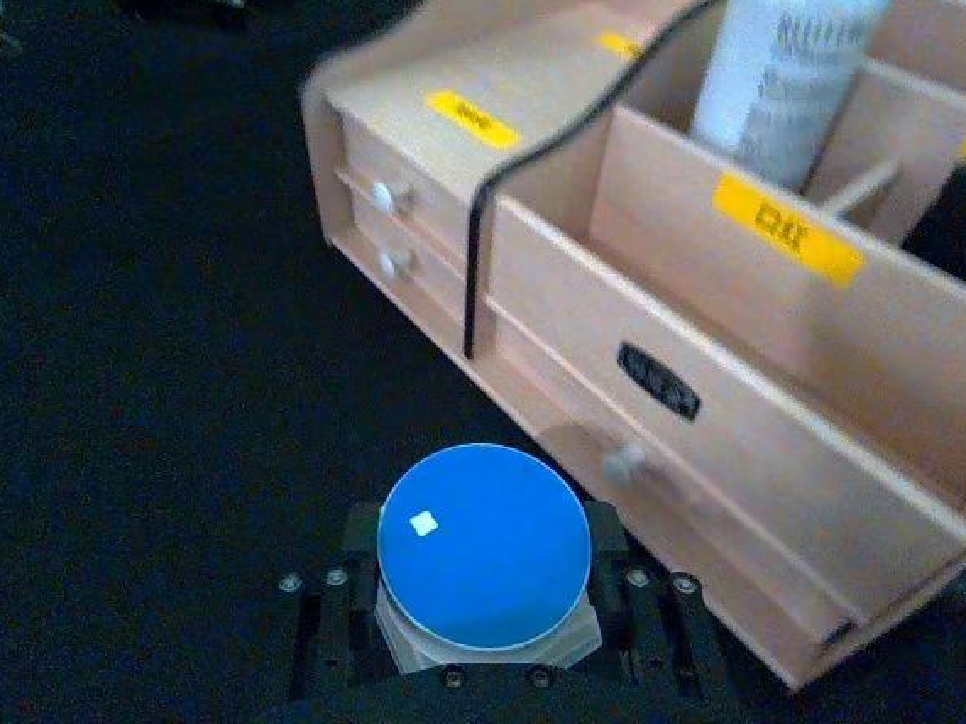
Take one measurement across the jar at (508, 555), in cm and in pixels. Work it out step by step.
Physical span ≈ 4.7 cm
Edge pixels: (378, 561), (591, 552)
Apparent span = sqrt((591 - 378)^2 + (561 - 552)^2) = 213 px
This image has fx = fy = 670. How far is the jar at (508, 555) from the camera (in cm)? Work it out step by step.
Distance = focal length * physical span / apparent span = 670 * 4.7 / 213 = 14.8 cm
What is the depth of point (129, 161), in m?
0.397
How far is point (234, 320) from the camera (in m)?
0.310
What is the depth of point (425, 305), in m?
0.307
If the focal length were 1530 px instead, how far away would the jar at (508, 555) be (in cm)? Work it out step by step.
Distance = focal length * physical span / apparent span = 1530 * 4.7 / 213 = 33.8 cm
